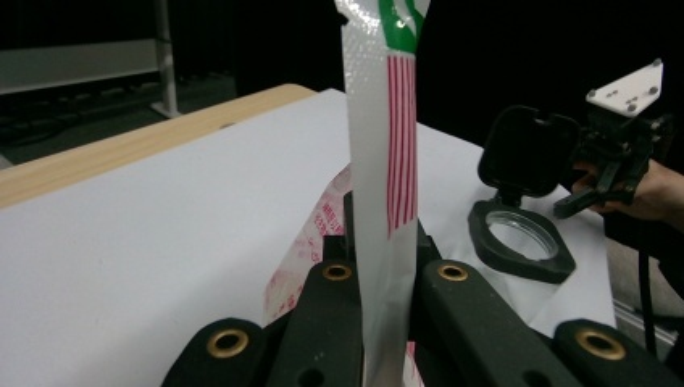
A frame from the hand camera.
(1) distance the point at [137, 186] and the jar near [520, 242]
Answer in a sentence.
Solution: I'd say 0.376 m.
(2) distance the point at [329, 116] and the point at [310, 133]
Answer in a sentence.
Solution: I'd say 0.074 m.
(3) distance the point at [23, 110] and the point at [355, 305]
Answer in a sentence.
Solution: I'd say 2.308 m.
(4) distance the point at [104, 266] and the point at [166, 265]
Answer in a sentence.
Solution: I'd say 0.047 m.
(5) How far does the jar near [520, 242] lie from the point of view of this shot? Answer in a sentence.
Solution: The depth is 0.284 m.
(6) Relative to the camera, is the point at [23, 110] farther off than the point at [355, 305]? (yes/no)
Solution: yes
